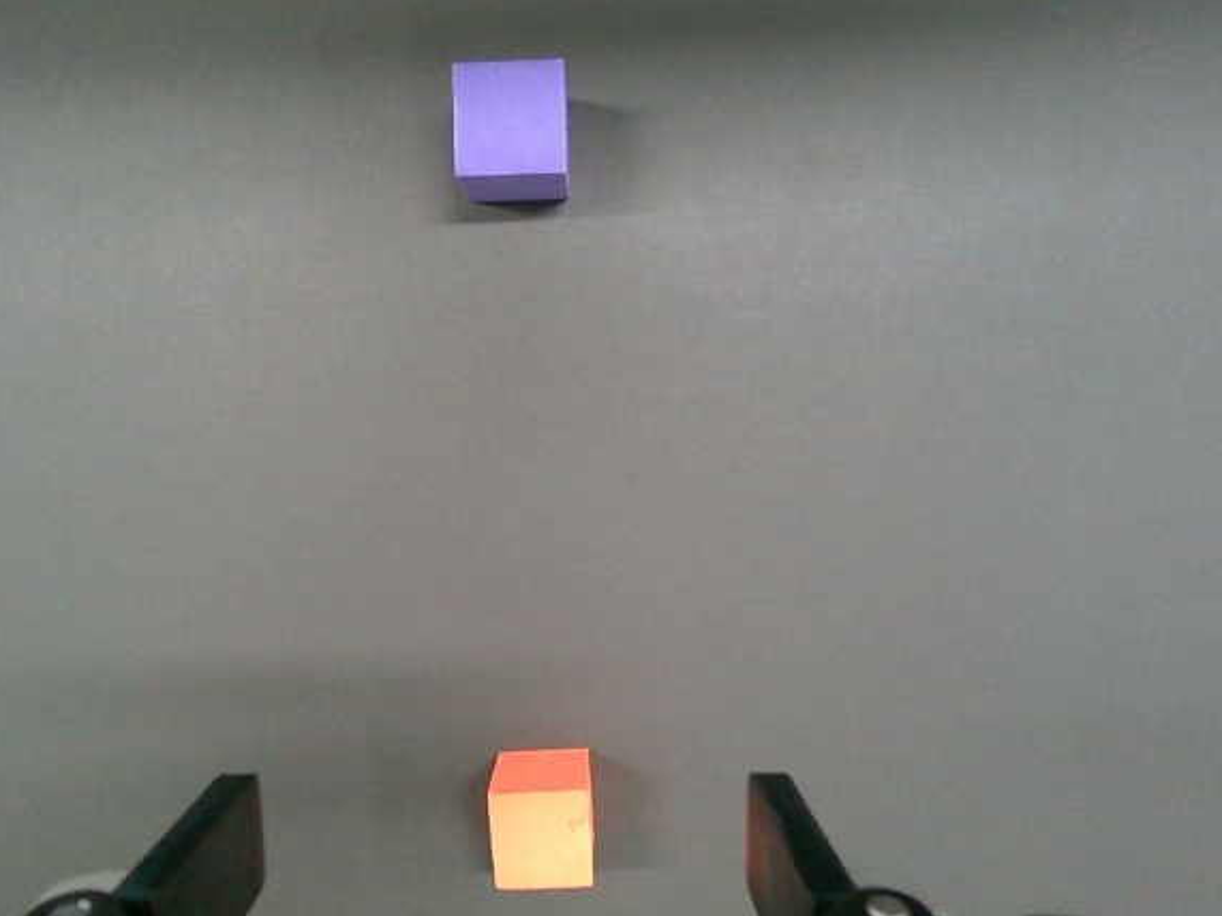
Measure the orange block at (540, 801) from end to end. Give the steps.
True span ~ 8.3 cm
Edges: (538, 749), (544, 886)
Span in the image = sqrt((544 - 538)**2 + (886 - 749)**2) = 137 px
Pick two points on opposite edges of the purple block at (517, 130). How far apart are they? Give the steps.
True span ~ 6.0 cm
Edges: (455, 132), (566, 129)
Span in the image = sqrt((566 - 455)**2 + (132 - 129)**2) = 111 px
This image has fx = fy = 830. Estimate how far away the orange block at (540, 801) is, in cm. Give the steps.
Distance = focal length * true span / span in the image = 830 * 8.3 / 137 = 50.3 cm
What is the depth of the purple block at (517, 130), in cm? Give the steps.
Distance = focal length * true span / span in the image = 830 * 6.0 / 111 = 44.9 cm
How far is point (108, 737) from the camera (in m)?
0.567
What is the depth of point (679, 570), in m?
0.531
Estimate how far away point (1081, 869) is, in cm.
54.0
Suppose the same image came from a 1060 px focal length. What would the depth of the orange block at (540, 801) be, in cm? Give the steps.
Distance = focal length * true span / span in the image = 1060 * 8.3 / 137 = 64.2 cm
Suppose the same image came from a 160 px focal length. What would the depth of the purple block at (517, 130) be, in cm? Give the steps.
Distance = focal length * true span / span in the image = 160 * 6.0 / 111 = 8.6 cm
